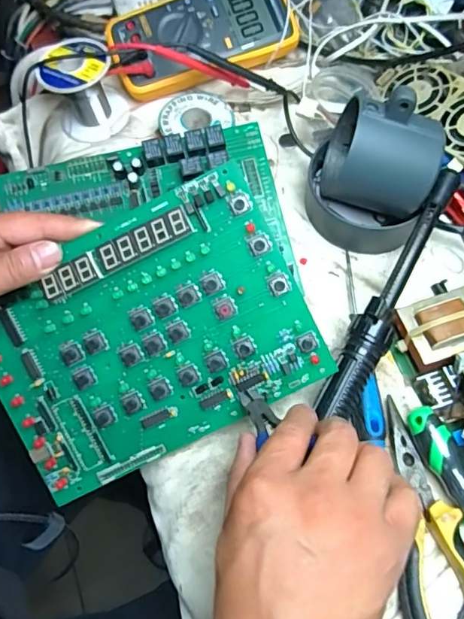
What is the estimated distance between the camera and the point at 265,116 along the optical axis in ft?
1.644

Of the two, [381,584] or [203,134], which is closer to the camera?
[381,584]

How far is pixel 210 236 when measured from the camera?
1.132ft

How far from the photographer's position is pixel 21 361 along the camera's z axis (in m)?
0.360

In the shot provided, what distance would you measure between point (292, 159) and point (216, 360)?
0.227 metres

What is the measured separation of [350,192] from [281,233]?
6.4cm

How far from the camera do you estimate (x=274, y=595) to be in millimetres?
233

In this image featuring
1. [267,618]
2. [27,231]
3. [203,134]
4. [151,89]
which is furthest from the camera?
[151,89]

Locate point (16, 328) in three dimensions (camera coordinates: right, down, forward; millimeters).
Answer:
(-147, 12, 357)

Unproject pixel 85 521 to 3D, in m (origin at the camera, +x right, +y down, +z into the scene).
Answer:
(-0.260, 0.376, 0.938)

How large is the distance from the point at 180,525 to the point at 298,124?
0.366m

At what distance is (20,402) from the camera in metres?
0.362

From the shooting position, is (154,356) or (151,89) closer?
(154,356)

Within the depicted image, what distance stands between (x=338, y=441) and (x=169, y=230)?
16.9 cm

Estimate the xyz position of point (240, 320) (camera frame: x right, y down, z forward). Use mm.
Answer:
(6, 7, 351)

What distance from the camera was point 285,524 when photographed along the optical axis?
24.1cm

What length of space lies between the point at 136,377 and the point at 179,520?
101 millimetres

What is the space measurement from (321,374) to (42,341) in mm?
193

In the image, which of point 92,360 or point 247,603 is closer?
point 247,603

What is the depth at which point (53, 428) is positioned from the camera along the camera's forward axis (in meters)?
0.364

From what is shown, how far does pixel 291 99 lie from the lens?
486mm

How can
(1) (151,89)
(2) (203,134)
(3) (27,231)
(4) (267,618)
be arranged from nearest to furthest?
(4) (267,618), (3) (27,231), (2) (203,134), (1) (151,89)

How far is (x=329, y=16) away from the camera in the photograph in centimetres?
54.1
